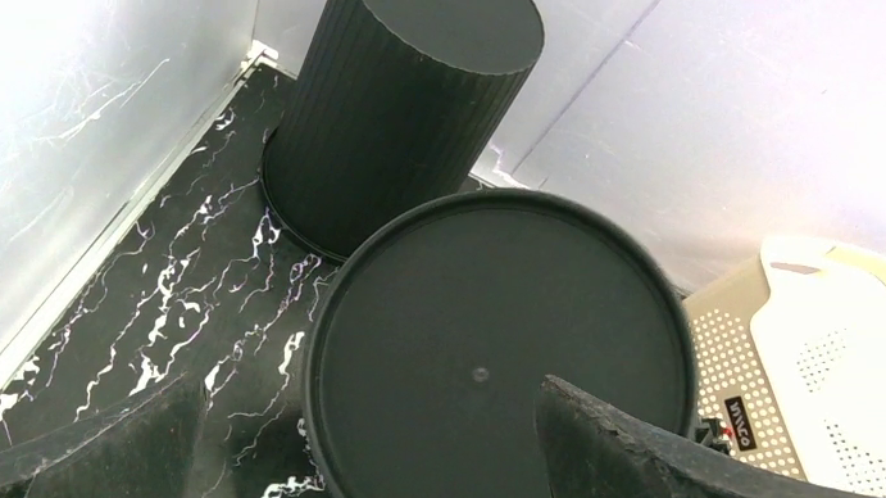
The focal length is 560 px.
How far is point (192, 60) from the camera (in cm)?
58.9
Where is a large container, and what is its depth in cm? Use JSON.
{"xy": [417, 68], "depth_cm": 42.3}
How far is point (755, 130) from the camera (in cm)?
62.8
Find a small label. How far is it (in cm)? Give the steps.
Pixel: (734, 403)
Endpoints: (732, 398), (748, 450)
Apparent span = √((748 − 732)² + (450 − 398)²) = 54 px
Physical span ≈ 5.5 cm
Distance = focal length × physical span ÷ apparent span = 560 × 5.5 ÷ 54 = 57.0 cm
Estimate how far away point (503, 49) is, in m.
0.448
